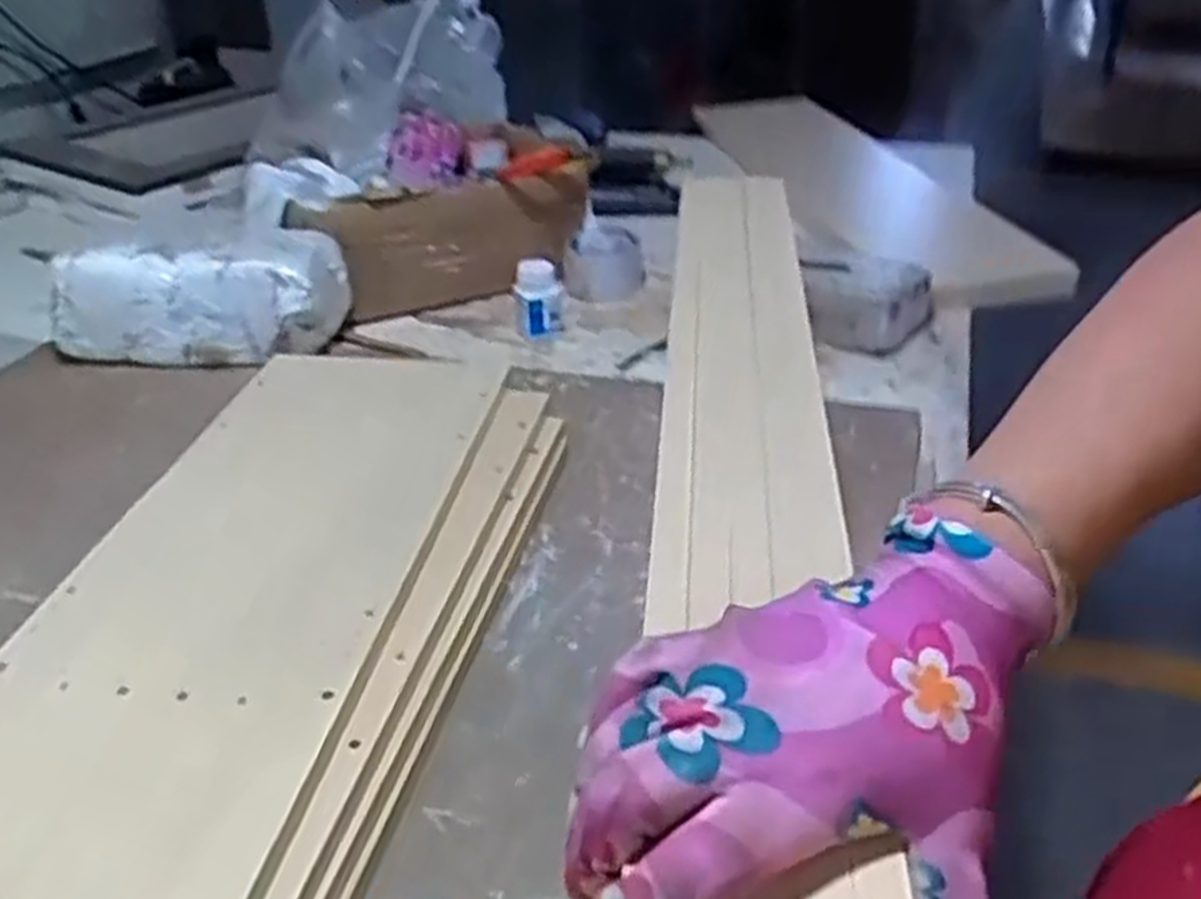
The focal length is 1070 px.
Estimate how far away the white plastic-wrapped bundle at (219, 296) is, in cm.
101.6
